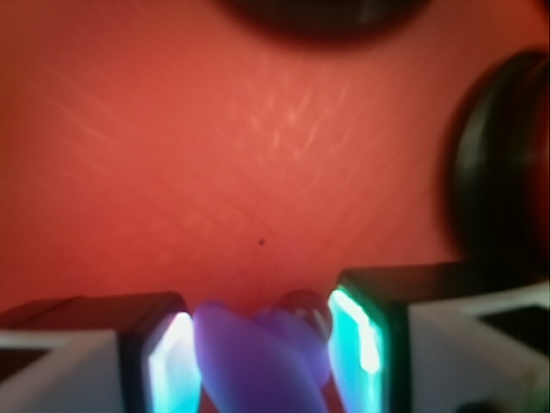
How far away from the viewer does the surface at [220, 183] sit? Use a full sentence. By my estimate, the surface at [220, 183] is 8.9 centimeters from the camera.
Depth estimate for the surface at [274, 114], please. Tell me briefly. The depth of the surface at [274, 114] is 8.7 centimeters.
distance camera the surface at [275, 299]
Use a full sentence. Seen from the camera, the surface at [275, 299] lies at a depth of 9.0 centimeters.
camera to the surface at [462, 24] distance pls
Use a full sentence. By my estimate, the surface at [462, 24] is 8.4 centimeters from the camera.
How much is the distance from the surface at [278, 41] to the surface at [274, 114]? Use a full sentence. In the real scene, the surface at [278, 41] and the surface at [274, 114] are separated by 2.3 centimeters, point to point.
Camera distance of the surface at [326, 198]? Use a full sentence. The surface at [326, 198] appears at a camera distance of 8.8 centimeters.
